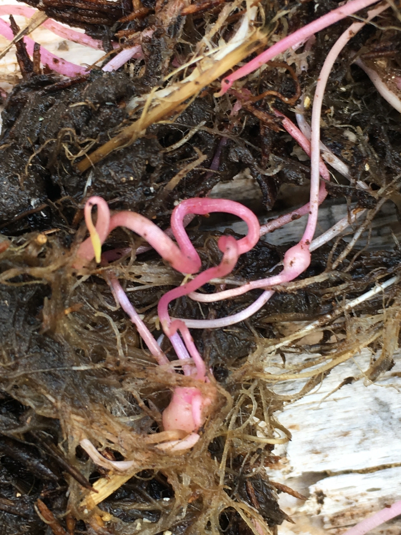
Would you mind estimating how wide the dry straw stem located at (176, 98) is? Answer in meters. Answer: 0.004 metres.
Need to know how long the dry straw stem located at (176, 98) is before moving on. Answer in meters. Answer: 0.050 metres.
